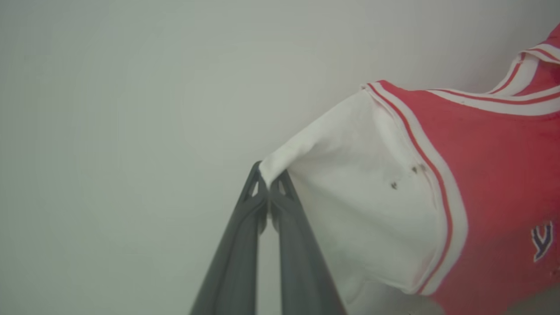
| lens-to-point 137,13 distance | 9in |
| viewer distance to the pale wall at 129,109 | 11in |
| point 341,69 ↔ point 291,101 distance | 3in |
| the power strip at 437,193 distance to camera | not in the image |
